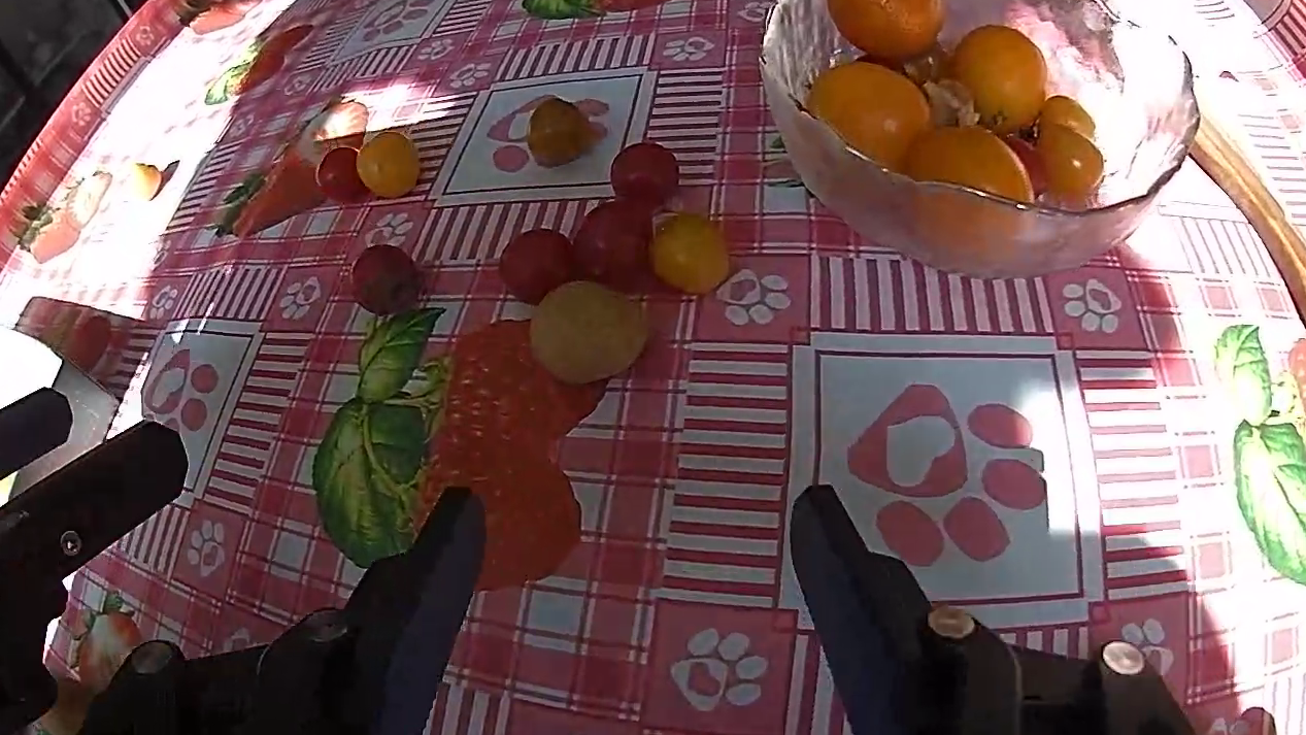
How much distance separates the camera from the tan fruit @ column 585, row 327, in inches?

It's roughly 5.7 in from the lens.

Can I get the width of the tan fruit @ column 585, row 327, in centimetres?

The tan fruit @ column 585, row 327: about 2.6 cm.

